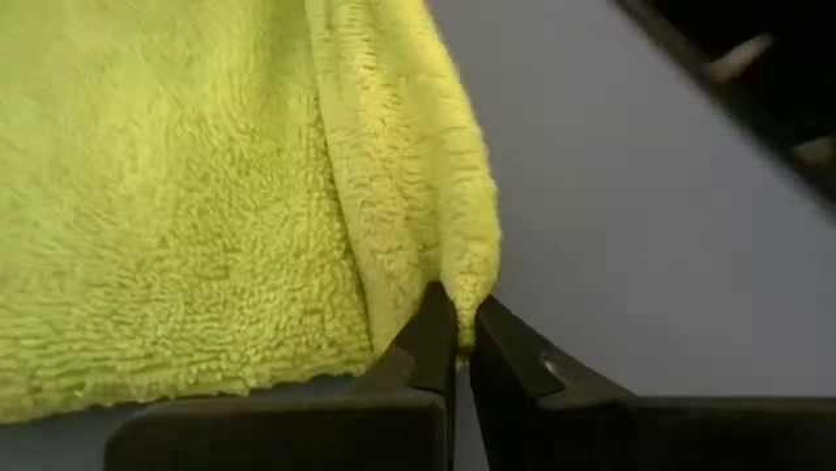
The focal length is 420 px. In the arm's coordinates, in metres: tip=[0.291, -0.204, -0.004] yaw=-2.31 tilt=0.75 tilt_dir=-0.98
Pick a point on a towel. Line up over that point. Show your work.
Towel: at (460, 291)
Spot straight below the gripper: (441, 327)
Offset right in the image ≈ -0.003 m
Offset up in the image ≈ 0.003 m
Image right, in the arm's axes = (cos(yaw), sin(yaw)) = (cos(-2.31), sin(-2.31)) = (-0.674, -0.739)
Image up, in the arm's axes = (-sin(yaw), cos(yaw)) = (0.739, -0.674)
Move = offset right × image right + offset up × image up = -0.003 × (-0.674, -0.739) + 0.003 × (0.739, -0.674) = (0.004, 0.000) m
Target = tip + move = (0.291, -0.204) + (0.004, 0.000) = (0.295, -0.204) m
Length of the move = √(0.004² + 0.000²) = 0.004 m
Already lined up (within 0.02 m)? 0.004 < 0.02, so yes
